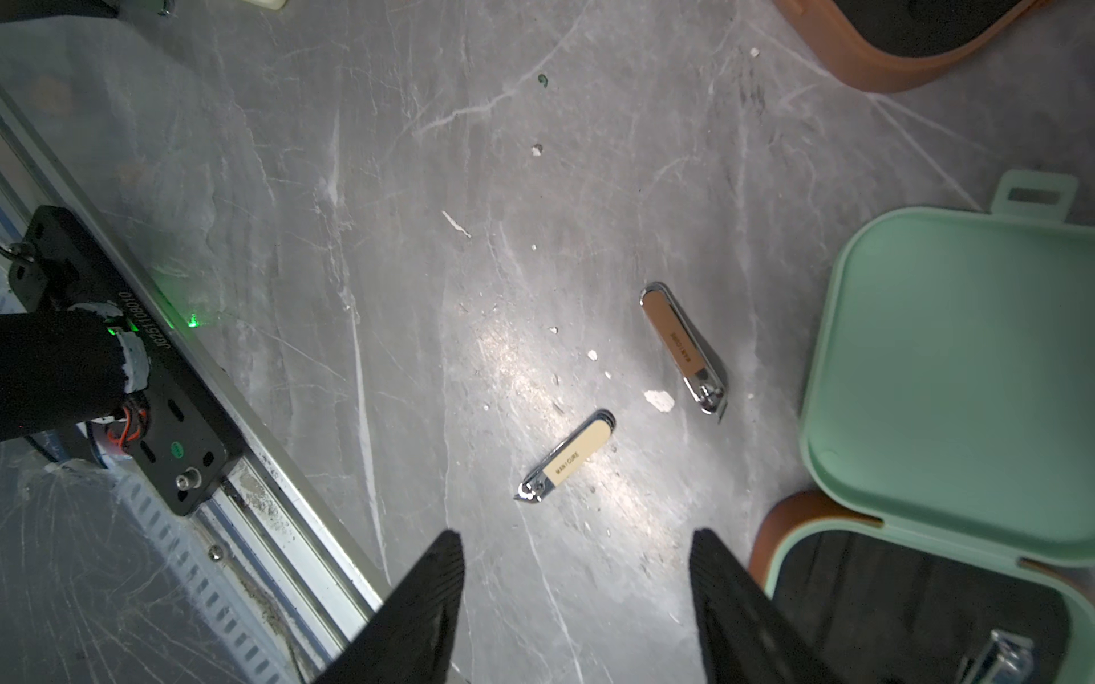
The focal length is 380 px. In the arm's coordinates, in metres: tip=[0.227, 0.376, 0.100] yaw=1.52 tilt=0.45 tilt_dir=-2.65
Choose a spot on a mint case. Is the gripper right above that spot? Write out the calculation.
Mint case: pixel (948, 385)
Where the gripper would land: (602, 437)
Error right in the image ≈ 0.133 m
Error up in the image ≈ 0.029 m
Image right, in the arm's axes = (cos(yaw), sin(yaw)) = (cos(1.52), sin(1.52)) = (0.051, 0.999)
Image up, in the arm's axes = (-sin(yaw), cos(yaw)) = (-0.999, 0.051)
Move = error right * image right + error up * image up = 0.133 * (0.051, 0.999) + 0.029 * (-0.999, 0.051) = (-0.022, 0.134) m
New position = tip + move = (0.227, 0.376) + (-0.022, 0.134) = (0.205, 0.510) m
Length of the move = sqrt((-0.022)^2 + 0.134^2) = 0.136 m
Lined up (within 0.02 m)? 0.136 >= 0.02, so no
